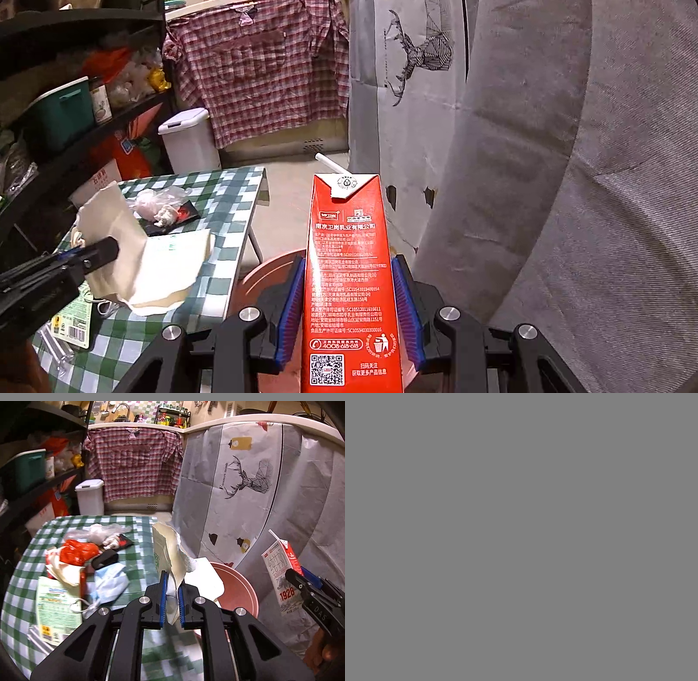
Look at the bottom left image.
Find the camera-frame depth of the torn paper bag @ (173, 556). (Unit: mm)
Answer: 118 millimeters.
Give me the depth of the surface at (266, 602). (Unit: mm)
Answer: 326 millimeters.
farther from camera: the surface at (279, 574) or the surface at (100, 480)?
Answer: The surface at (100, 480).
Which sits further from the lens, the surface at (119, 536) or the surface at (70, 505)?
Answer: The surface at (70, 505).
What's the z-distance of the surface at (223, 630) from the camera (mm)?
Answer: 51 millimeters.
